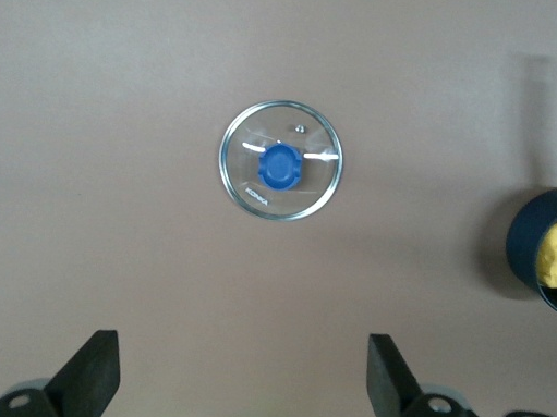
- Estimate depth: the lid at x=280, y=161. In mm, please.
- ~548 mm
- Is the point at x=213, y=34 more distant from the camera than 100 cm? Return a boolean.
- false
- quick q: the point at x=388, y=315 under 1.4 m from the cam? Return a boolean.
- true
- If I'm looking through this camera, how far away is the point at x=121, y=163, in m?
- ~0.604 m
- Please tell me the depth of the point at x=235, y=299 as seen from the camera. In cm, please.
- ~65.1 cm
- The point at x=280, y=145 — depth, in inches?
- ~21.5 in
